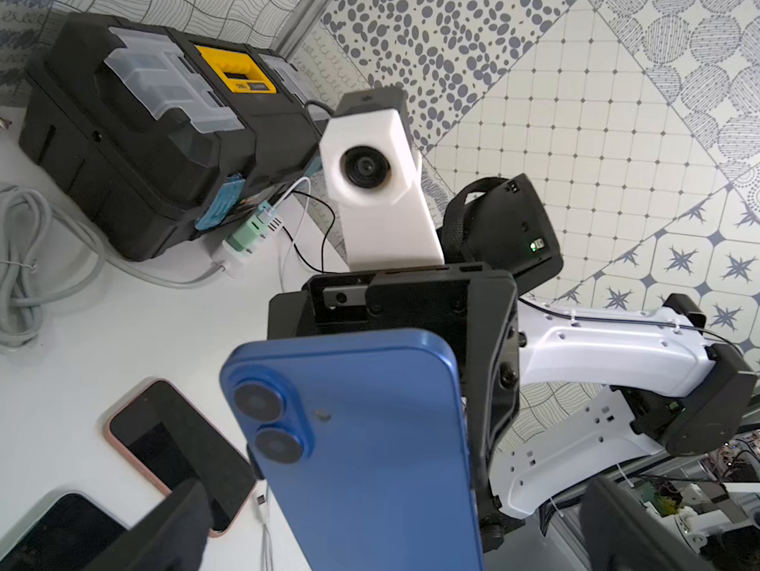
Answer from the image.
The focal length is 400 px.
### Work out how far the gripper fingertips are from the pink phone at (136, 433). (Unit: centimetres)
38.3 centimetres

### With 1.3 centimetres more along my pointing direction, would I still be short of the blue phone at (346, 406)?
yes

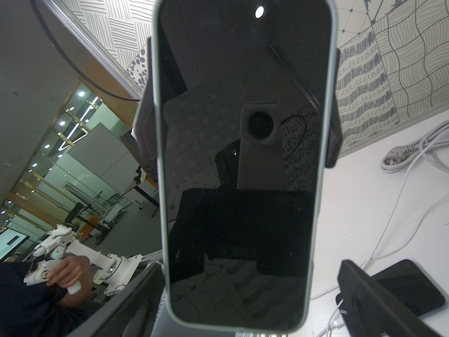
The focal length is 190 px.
### Work out how far the gripper fingertips are from the phone at (245, 56). (Unit: centimetres)
9.3 centimetres

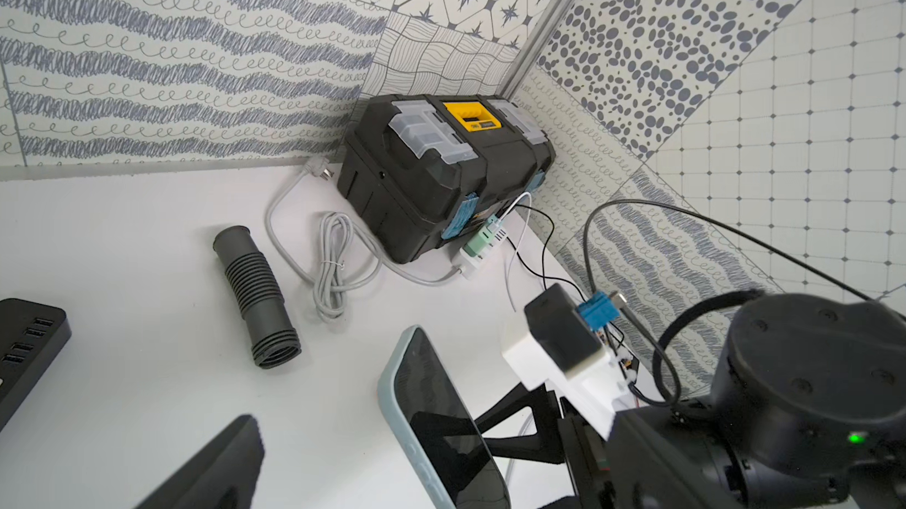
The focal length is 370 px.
### Work out how far the gripper fingertips are from the black power strip at (18, 336). (Unit: centimetres)
40.2 centimetres

